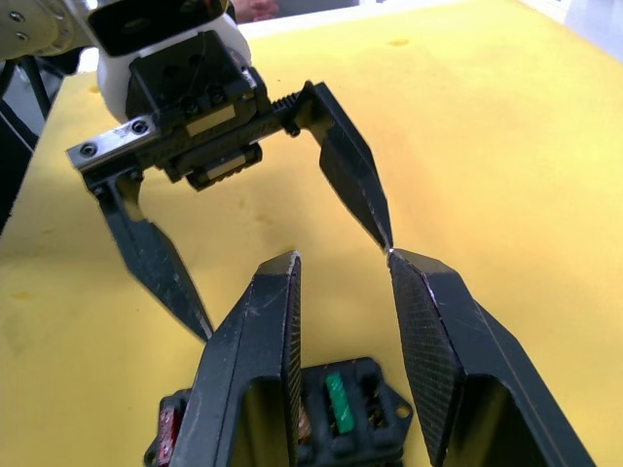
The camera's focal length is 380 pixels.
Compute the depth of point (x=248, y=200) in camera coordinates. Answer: Roughly 244 millimeters.
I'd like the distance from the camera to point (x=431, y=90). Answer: Around 328 millimeters.
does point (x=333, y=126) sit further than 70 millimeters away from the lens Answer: yep
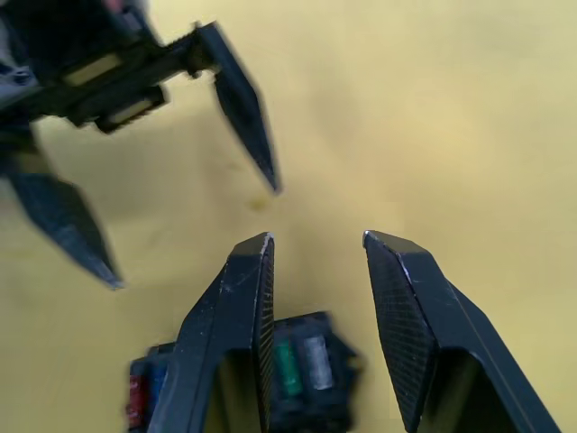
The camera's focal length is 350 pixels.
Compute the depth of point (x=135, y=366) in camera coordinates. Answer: Roughly 150 millimeters.
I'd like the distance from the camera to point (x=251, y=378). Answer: Around 63 millimeters.
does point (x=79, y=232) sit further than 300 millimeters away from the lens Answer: nope
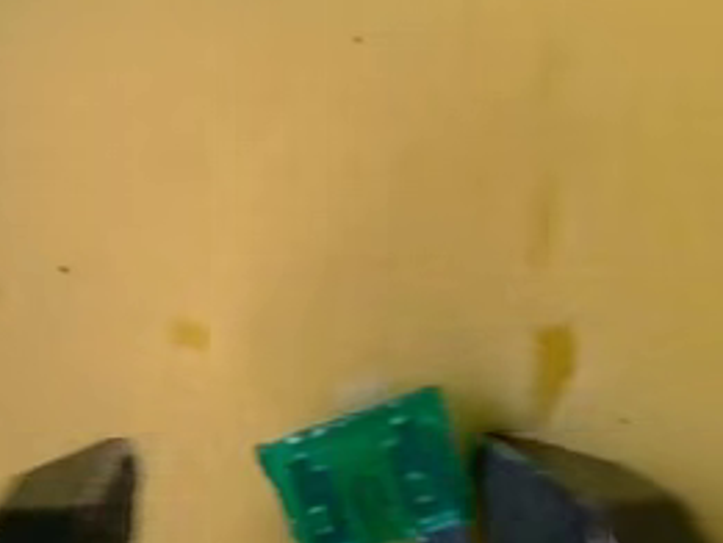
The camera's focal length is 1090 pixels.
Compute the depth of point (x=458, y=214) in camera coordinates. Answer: Roughly 104 millimeters.
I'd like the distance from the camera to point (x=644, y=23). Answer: Around 97 millimeters.
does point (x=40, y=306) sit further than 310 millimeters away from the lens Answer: nope
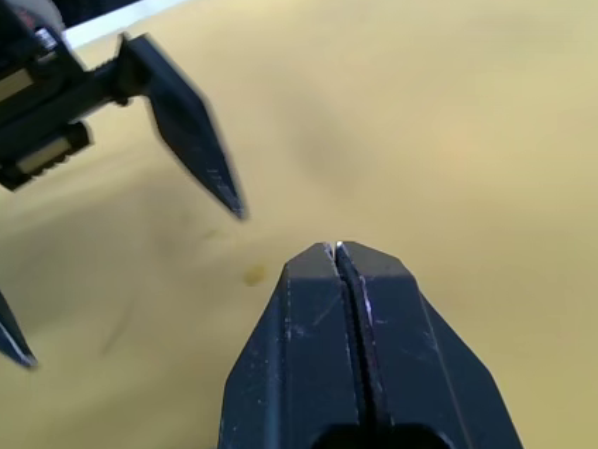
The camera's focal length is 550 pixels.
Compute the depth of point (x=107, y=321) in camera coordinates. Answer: Roughly 229 millimeters.
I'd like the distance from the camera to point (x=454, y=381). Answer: Around 65 millimeters.
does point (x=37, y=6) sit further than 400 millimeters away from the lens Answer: nope
